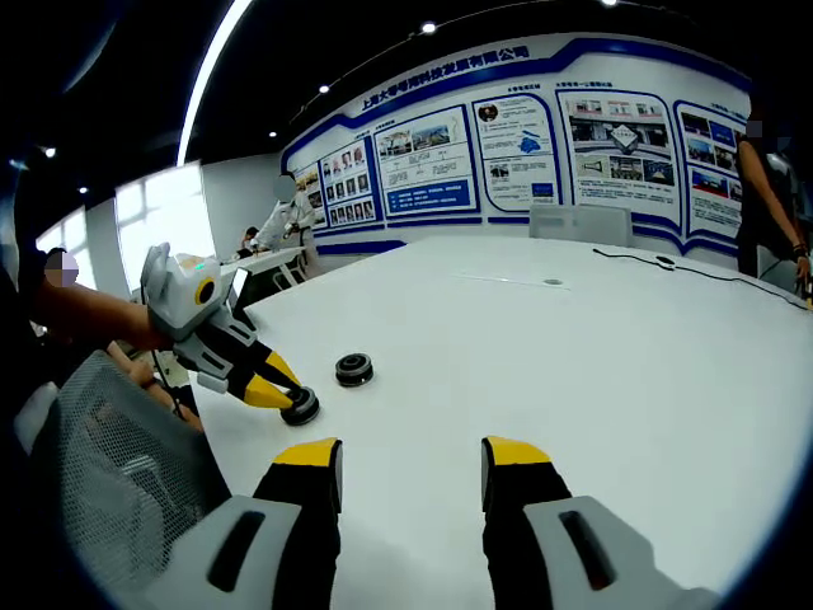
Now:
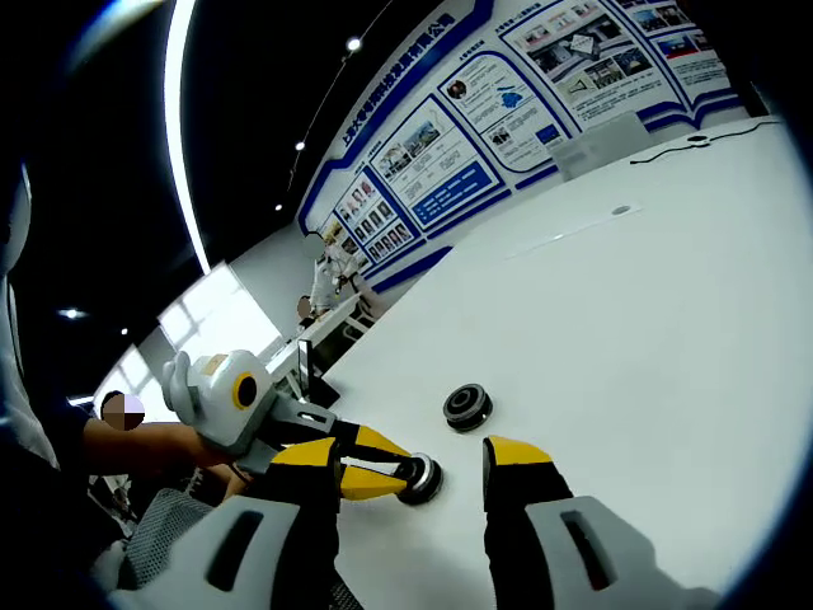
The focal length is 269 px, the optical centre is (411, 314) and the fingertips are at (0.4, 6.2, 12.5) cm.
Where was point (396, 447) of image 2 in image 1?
[293, 377]
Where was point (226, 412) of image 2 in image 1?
[186, 302]
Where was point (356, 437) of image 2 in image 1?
[267, 357]
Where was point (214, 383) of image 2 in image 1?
[187, 276]
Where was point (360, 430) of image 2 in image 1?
[271, 354]
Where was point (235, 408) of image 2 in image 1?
[193, 301]
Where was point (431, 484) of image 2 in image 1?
[308, 411]
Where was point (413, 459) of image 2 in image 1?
[302, 390]
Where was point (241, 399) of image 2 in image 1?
[200, 297]
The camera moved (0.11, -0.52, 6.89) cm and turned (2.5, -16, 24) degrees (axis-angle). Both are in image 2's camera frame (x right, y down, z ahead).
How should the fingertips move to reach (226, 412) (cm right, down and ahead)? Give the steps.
Match in image 1: (186, 302)
Lens distortion: too large to triangulate
Estimated depth ≈ 14.1 cm
Right of the camera ≈ -12.4 cm
Down from the camera ≈ 6.6 cm
From the fingertips = (right, down, depth) - fingertips = (-12.4, 6.6, 14.1) - (0.4, 6.2, 12.5) = (-12.8, 0.4, 1.6) cm
Between the fingers? no
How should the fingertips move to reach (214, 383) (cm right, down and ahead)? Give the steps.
Match in image 1: (187, 276)
Lens distortion: too large to triangulate
Estimated depth ≈ 13.7 cm
Right of the camera ≈ -12.9 cm
Down from the camera ≈ 4.5 cm
From the fingertips = (right, down, depth) - fingertips = (-12.9, 4.5, 13.7) - (0.4, 6.2, 12.5) = (-13.3, -1.7, 1.2) cm
Between the fingers? no
